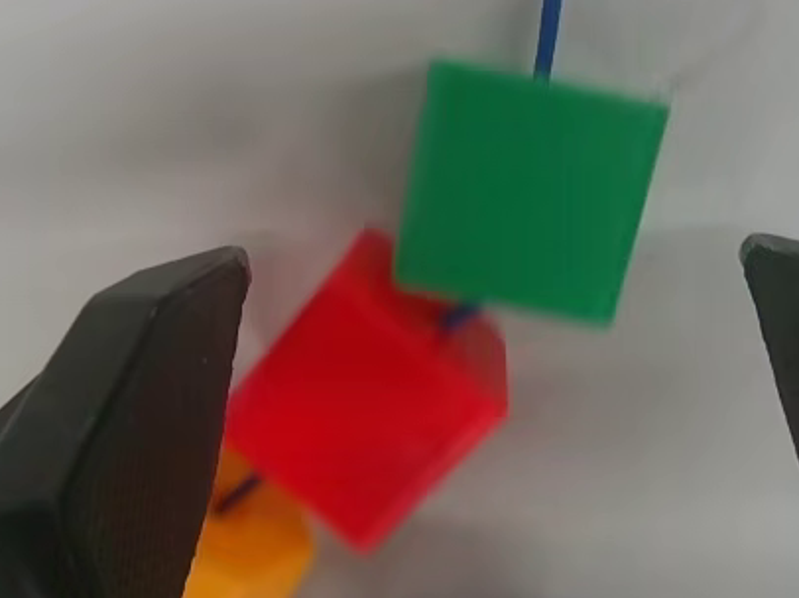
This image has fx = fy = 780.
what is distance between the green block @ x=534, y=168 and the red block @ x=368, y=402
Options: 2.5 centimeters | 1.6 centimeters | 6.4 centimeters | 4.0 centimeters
4.0 centimeters
